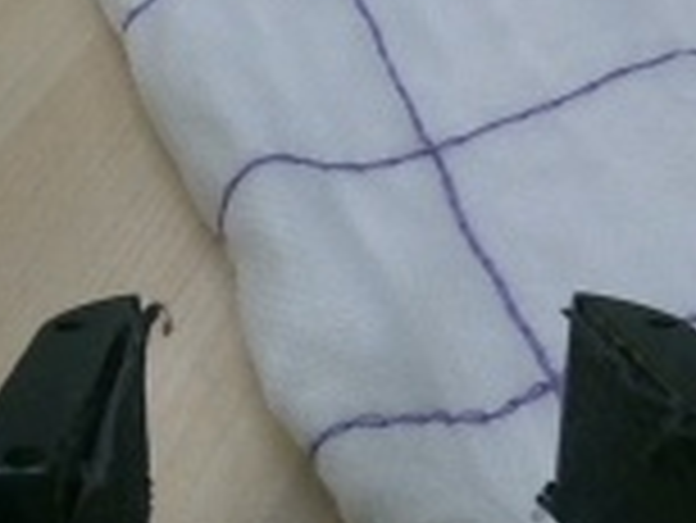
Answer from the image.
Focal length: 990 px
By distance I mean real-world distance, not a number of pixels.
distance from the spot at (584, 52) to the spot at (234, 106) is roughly 2.7 in
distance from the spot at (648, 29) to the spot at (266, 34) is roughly 3.0 in
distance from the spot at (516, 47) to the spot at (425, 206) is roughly 1.7 in
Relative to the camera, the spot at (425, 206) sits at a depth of 6.7 in.
